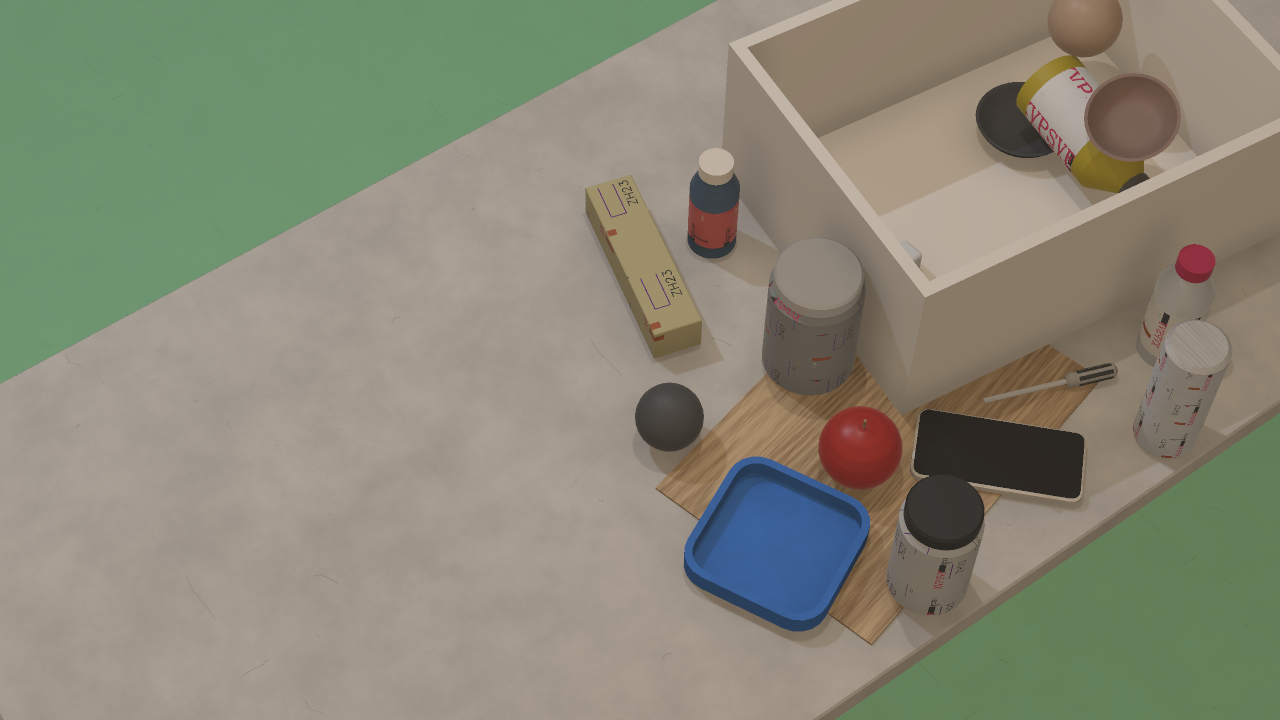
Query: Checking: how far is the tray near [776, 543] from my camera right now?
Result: roughly 5.7 feet
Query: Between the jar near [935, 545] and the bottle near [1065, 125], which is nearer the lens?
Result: the jar
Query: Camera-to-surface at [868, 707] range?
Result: roughly 7.9 feet
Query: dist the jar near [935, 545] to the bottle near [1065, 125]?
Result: roughly 1.5 feet
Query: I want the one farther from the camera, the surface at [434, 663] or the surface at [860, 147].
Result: the surface at [860, 147]
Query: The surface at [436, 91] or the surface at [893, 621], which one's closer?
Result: the surface at [893, 621]
